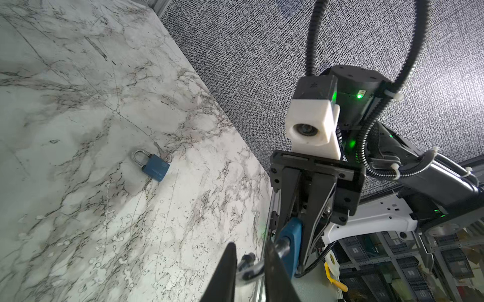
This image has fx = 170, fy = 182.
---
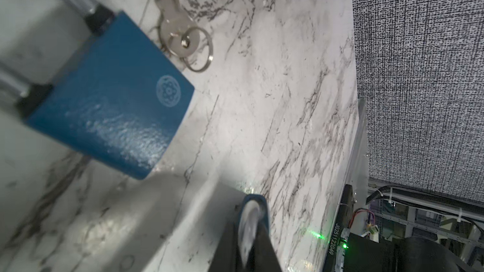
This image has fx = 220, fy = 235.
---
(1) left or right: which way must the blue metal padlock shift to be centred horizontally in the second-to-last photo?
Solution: right
